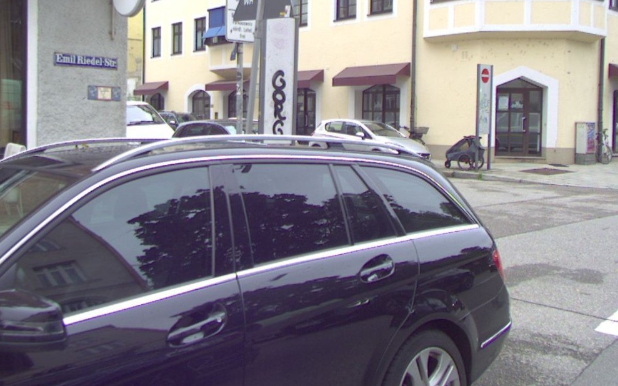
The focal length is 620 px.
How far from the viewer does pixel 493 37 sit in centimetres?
2019

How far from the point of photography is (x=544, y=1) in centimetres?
1967

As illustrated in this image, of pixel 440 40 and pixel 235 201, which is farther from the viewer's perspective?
pixel 440 40

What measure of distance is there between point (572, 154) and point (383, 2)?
8187 millimetres

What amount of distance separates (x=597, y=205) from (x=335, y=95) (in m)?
14.2

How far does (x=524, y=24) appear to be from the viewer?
19.8 m

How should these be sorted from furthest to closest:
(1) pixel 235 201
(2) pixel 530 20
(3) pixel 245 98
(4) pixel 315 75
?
(4) pixel 315 75 → (2) pixel 530 20 → (3) pixel 245 98 → (1) pixel 235 201

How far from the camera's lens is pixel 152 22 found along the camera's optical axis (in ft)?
115

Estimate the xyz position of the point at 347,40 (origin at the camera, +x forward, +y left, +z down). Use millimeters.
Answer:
(24209, -1464, -5721)

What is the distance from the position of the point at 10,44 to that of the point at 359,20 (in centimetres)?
1714

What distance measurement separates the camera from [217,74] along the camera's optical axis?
30.5 metres

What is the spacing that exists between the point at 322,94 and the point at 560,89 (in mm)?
8799

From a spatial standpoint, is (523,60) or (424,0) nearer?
(523,60)

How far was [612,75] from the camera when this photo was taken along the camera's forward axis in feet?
73.6

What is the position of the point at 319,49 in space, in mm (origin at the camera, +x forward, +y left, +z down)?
(25319, -410, -5681)

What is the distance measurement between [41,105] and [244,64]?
3884 mm

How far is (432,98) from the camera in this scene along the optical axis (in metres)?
21.8

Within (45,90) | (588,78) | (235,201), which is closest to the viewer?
(235,201)

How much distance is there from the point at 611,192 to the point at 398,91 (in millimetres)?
10371

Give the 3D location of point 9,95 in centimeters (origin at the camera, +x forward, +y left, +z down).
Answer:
(834, 429, -132)

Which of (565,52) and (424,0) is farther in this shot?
(424,0)

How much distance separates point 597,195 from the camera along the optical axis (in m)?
13.4

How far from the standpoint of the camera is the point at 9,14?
8.27 metres
